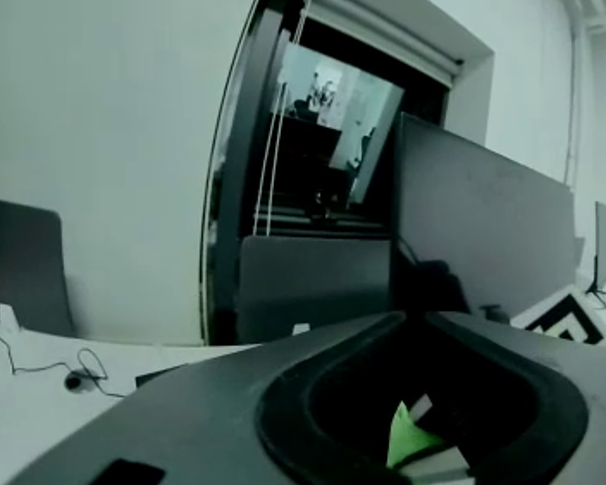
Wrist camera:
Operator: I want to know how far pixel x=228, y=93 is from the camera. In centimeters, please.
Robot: I'd estimate 65.0 cm.
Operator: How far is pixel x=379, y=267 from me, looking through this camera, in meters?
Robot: I'd say 0.631 m.
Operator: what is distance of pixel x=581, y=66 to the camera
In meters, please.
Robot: About 0.815 m from the camera.
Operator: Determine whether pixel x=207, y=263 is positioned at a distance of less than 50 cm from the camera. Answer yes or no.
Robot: no
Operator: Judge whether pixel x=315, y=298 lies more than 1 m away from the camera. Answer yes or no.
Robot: no
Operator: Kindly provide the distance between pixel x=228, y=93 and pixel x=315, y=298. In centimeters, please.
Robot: Somewhere around 55.8 cm.
